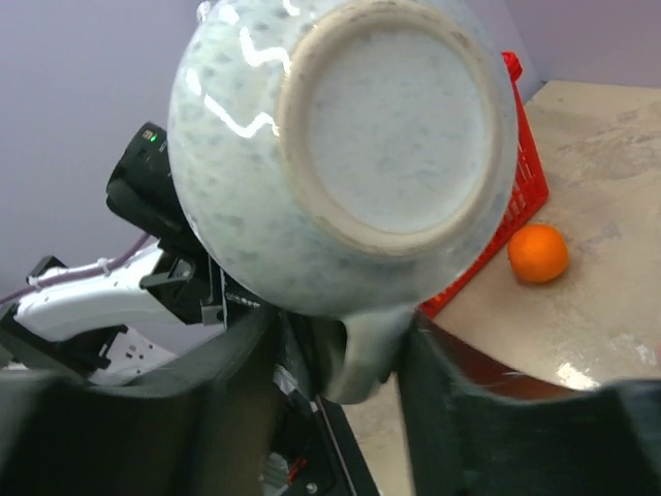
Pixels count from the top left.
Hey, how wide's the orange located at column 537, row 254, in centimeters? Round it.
7 cm
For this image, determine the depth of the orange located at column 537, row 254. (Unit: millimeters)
509 mm
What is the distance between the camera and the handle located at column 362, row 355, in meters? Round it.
0.11 m
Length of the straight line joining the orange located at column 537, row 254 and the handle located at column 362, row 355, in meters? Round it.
0.47 m
